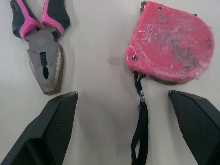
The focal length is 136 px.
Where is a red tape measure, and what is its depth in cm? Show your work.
Position in the image: (171, 56)
Edge pixels: (134, 32), (211, 58)
Size in pixels = √((211 − 134)² + (58 − 32)²) = 81 px
Physical size ≈ 5.9 cm
Depth = focal length × physical size ÷ size in pixels = 136 × 5.9 ÷ 81 = 9.9 cm
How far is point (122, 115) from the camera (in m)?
0.10
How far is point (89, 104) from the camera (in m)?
0.10
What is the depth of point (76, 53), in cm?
11.5
